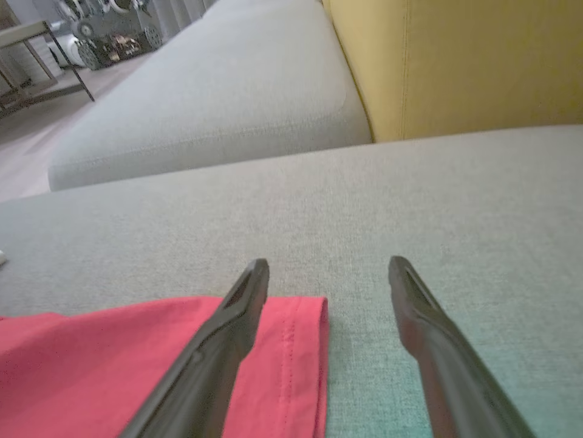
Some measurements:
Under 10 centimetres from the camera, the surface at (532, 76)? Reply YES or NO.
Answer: NO
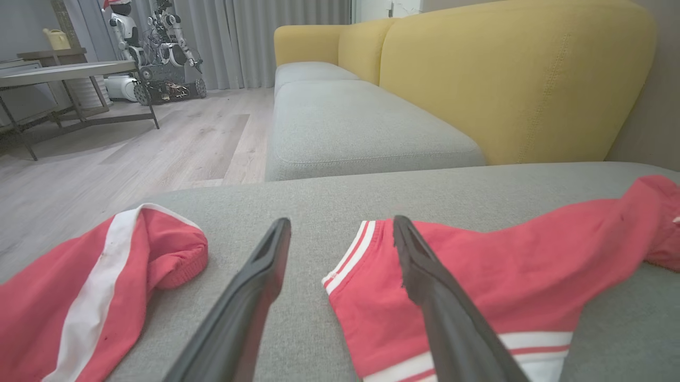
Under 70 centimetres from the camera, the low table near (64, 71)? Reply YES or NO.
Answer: NO
